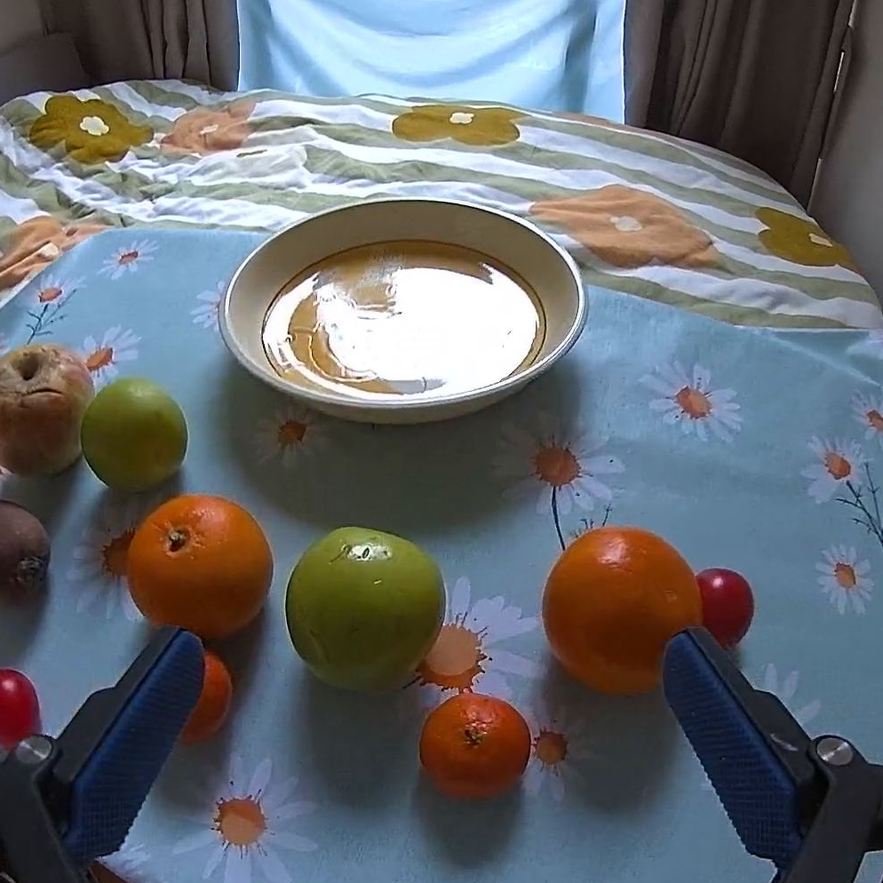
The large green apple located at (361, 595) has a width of 5.1 cm.
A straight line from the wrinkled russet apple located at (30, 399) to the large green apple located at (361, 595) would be 18.8 cm long.
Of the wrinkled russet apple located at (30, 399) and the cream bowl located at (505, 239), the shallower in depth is the wrinkled russet apple.
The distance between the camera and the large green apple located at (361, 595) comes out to 16.3 cm.
